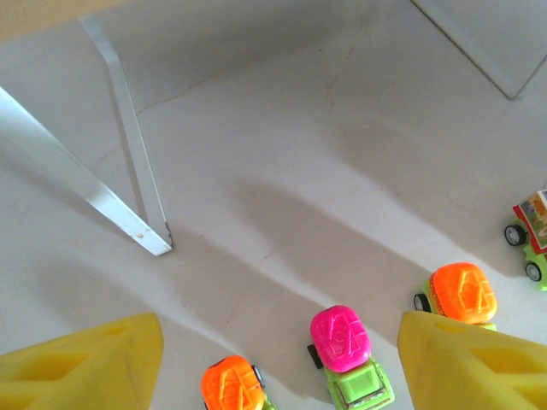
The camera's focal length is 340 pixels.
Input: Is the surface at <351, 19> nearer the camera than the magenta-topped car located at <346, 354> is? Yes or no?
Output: No.
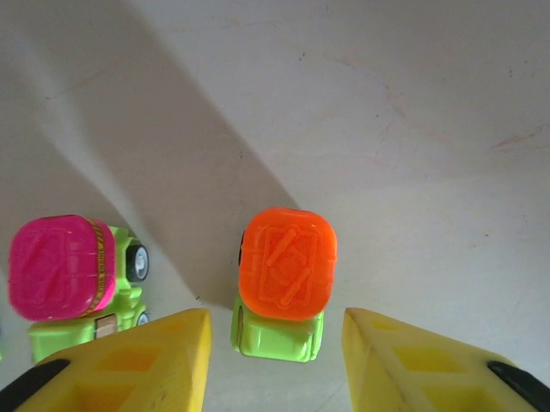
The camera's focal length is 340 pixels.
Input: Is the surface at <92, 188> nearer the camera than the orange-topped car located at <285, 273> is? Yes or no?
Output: No.
